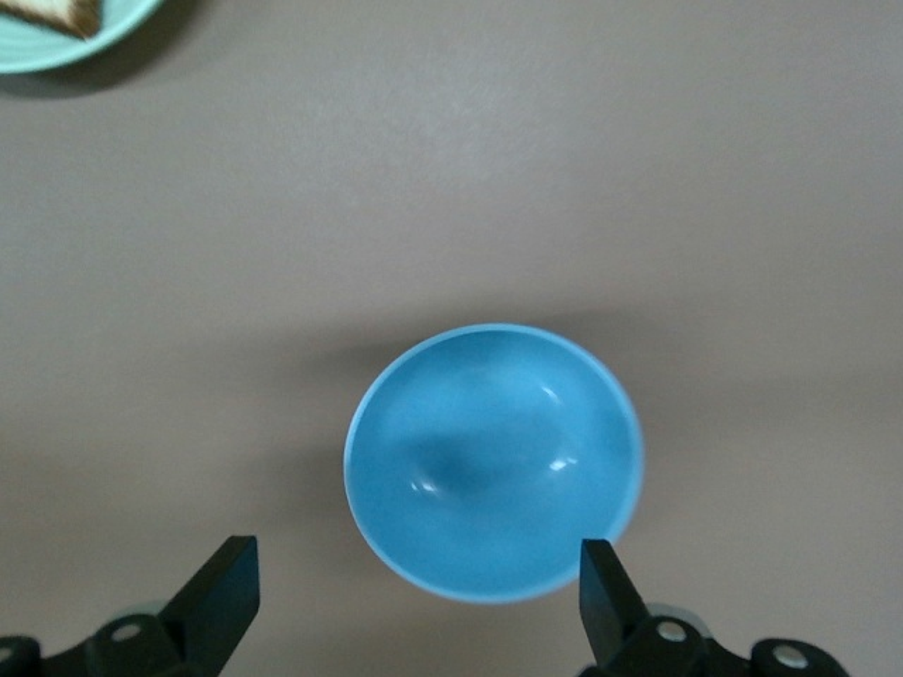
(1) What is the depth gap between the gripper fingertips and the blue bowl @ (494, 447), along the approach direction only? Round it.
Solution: roughly 12 centimetres
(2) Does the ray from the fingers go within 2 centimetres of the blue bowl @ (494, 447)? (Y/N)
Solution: N
